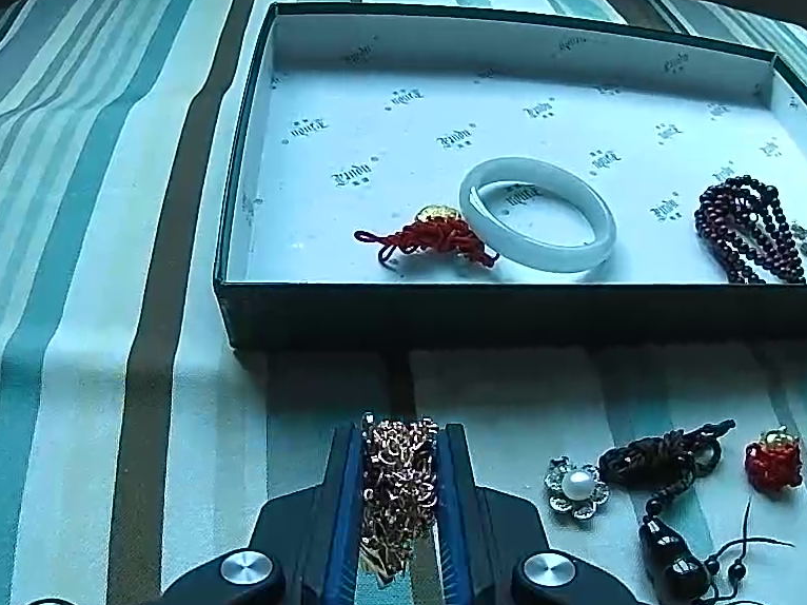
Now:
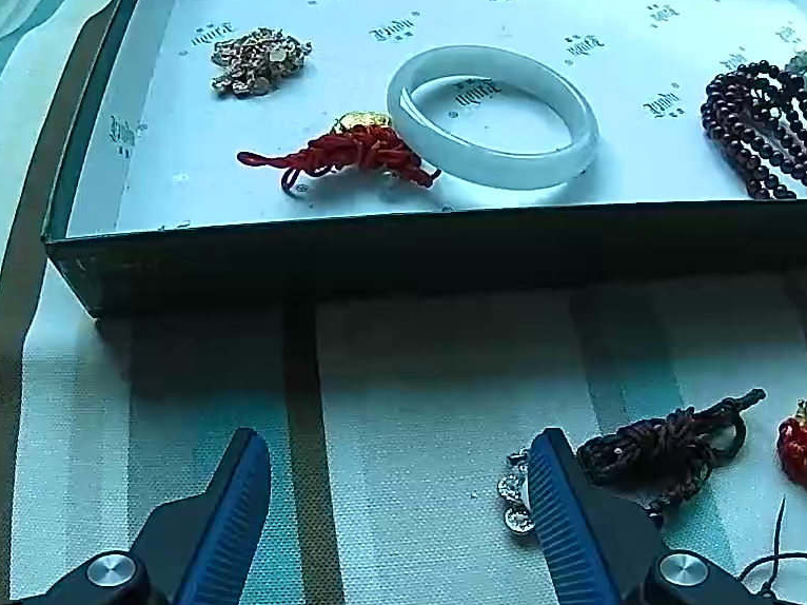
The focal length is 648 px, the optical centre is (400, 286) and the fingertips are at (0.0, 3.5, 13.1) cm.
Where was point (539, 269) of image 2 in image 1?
[572, 331]
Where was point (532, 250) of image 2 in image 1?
[567, 316]
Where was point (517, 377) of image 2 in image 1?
[556, 405]
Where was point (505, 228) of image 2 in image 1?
[546, 299]
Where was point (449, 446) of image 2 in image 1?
[507, 450]
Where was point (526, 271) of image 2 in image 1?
[563, 331]
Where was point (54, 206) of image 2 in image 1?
[221, 255]
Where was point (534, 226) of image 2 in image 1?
[568, 298]
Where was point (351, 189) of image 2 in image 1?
[432, 264]
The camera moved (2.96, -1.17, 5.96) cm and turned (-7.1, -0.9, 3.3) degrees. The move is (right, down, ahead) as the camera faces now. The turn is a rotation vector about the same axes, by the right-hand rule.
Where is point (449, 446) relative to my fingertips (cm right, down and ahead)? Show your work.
Same point in image 1: (507, 450)
Lens distortion: small
Without the rotation = (507, 450) rotated by (7.1, 0.9, -3.3) degrees = (522, 361)
Shift in y = 361 - 446 = -85 px
Pixels from centre = 361 - 286 = 75 px
Depth = (focal length * move down - pixels from centre * move ahead) / shift = (648 * (-1.17) - 75 * 5.96) / (-85) = (-758.16 - 447) / (-85) = -1205.16 / (-85) = 14.2 cm
Right of the camera = (x - centre x) * depth / focal length = (449 - 400) * 14.2 / 648 = 1.1 cm
Down from the camera = (y - centre y) * depth / focal length = (446 - 286) * 14.2 / 648 = 3.5 cm
Offset = (right, down, depth) - fingertips = (1.1, 3.5, 14.2) - (0.0, 3.5, 13.1) = (1.1, 0.0, 1.1) cm
Is that point where the fingertips would close? maybe
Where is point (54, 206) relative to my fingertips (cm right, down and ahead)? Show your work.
Same point in image 1: (221, 255)
Lens distortion: too large to triangulate
Depth ~ 14.4 cm
Right of the camera ~ -8.6 cm
Down from the camera ~ -2.0 cm
Offset = (right, down, depth) - fingertips = (-8.6, -2.0, 14.4) - (0.0, 3.5, 13.1) = (-8.6, -5.5, 1.3) cm
Is that point where the fingertips would close? no
